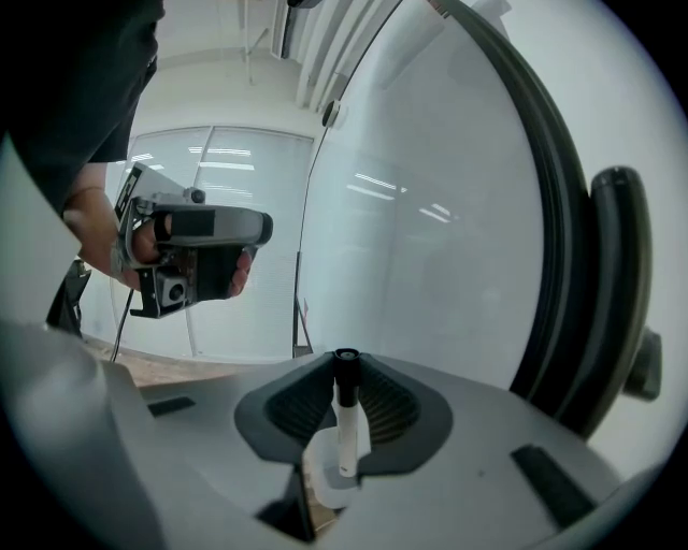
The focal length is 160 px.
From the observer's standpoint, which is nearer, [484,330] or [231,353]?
[484,330]

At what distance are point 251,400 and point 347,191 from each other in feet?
1.00

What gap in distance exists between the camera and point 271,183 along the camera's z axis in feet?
3.99

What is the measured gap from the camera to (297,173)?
1.28m

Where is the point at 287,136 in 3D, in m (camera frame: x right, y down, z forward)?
(-0.554, -1.318, 1.214)

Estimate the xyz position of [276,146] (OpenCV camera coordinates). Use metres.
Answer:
(-0.637, -1.191, 1.197)

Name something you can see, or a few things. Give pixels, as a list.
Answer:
- whiteboard marker [344,430]

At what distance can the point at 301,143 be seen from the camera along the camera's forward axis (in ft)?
4.14

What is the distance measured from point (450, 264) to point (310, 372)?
10.0 cm

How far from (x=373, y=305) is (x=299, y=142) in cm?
175.7

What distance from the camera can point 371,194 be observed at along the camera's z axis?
0.612 ft

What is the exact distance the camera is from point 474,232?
0.07 metres

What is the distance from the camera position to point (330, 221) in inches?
14.77

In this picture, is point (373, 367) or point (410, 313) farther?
point (410, 313)

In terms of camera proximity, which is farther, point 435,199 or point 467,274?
point 435,199

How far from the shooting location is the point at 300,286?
3.015ft

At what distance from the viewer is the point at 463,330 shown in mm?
74

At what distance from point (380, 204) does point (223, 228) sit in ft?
0.49
